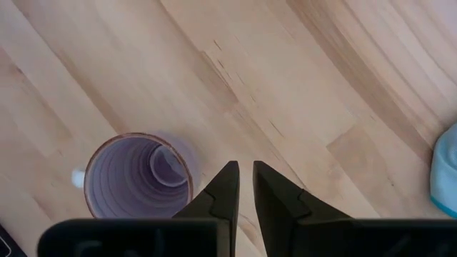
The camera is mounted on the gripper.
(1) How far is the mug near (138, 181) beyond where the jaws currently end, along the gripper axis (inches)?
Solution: The mug near (138, 181) is 4.4 in ahead.
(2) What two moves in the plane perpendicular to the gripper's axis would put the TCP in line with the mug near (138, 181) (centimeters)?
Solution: The gripper should go 10.4 cm left and 8.1 cm down.
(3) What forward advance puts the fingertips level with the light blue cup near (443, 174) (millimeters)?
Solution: Estimated 127 mm.
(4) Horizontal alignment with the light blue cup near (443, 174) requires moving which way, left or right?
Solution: I'd say right.
